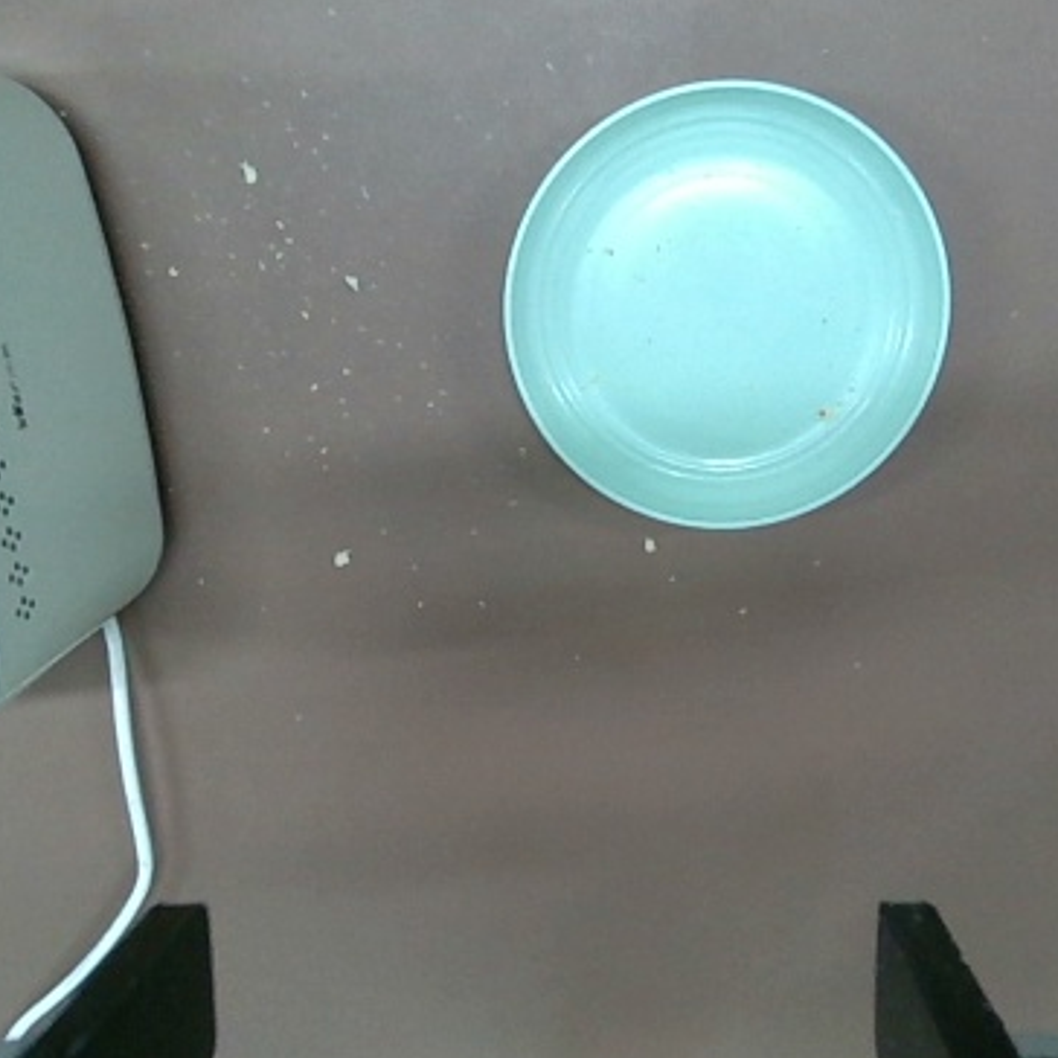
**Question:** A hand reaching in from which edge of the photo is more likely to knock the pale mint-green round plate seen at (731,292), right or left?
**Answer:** Right

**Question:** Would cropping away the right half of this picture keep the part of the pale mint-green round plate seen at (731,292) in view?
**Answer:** No

